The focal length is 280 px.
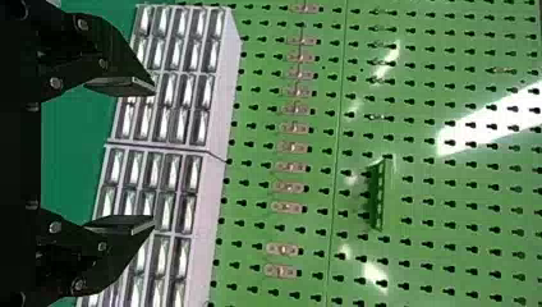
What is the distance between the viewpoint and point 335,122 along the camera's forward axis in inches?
27.95

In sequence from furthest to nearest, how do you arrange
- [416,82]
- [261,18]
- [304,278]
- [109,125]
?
[261,18]
[416,82]
[304,278]
[109,125]

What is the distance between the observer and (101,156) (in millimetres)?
569

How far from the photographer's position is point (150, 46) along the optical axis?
611 mm

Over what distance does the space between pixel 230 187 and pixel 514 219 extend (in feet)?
2.226

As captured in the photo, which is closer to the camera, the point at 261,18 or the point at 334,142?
the point at 334,142

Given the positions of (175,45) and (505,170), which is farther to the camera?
(505,170)

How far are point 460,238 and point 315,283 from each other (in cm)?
35.8

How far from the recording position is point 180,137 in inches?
22.15

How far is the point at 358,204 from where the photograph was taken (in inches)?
26.46

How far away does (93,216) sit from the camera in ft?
1.807

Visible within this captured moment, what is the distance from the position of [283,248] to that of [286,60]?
19.28 inches

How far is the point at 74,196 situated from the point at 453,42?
0.950m

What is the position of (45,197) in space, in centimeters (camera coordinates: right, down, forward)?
(-37.3, 6.8, 44.9)

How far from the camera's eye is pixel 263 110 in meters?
0.730

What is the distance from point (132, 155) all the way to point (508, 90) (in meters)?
0.916

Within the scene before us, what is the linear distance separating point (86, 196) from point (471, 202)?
2.783 ft

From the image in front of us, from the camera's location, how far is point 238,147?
717mm

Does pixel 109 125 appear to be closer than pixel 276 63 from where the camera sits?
Yes

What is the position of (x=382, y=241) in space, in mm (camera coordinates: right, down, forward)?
(266, 205, 662)

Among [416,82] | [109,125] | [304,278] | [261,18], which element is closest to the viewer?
[109,125]

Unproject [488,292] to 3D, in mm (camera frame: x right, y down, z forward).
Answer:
(491, 308, 618)

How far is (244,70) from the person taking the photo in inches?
29.61
